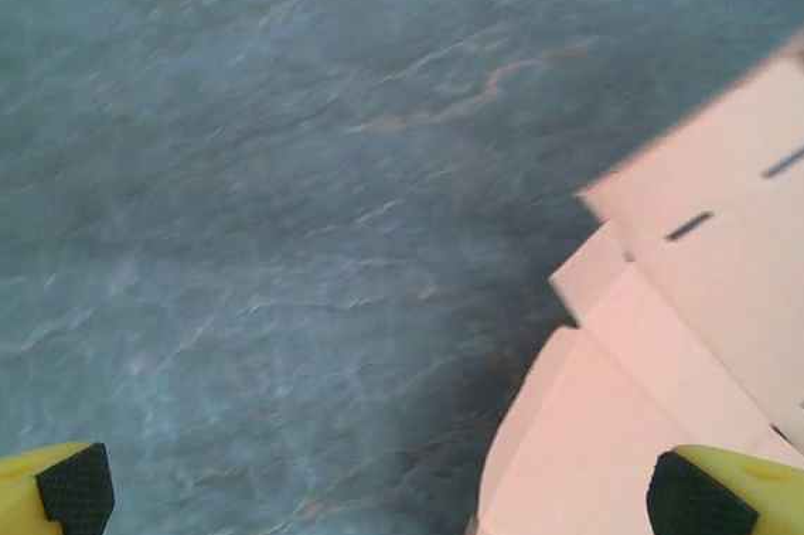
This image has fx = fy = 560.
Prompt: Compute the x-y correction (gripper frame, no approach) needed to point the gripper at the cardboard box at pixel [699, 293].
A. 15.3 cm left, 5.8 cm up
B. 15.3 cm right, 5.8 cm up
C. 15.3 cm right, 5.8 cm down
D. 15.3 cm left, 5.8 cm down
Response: C

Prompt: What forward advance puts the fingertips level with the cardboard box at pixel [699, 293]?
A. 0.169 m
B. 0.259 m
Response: A

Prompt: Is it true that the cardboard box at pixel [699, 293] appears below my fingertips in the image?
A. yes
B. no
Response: B

